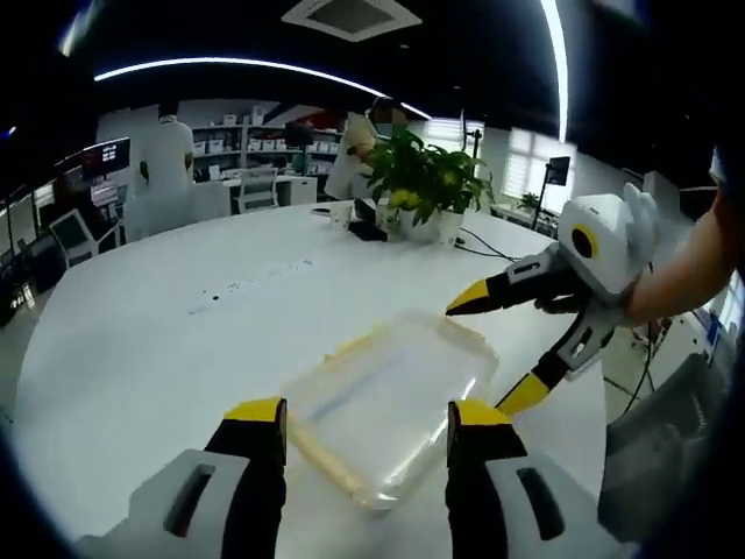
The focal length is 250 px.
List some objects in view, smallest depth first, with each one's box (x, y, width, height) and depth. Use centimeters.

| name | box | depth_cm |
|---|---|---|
| green potted plant | [370, 130, 124, 111] | 59.2 |
| white cup | [438, 211, 25, 37] | 63.6 |
| white cup | [331, 200, 22, 31] | 69.8 |
| white cup | [376, 201, 22, 40] | 74.0 |
| black monitor | [546, 156, 24, 29] | 203.7 |
| gray office chair | [234, 168, 44, 46] | 258.6 |
| black monitor | [284, 122, 30, 26] | 346.3 |
| green potted plant | [518, 193, 21, 20] | 356.3 |

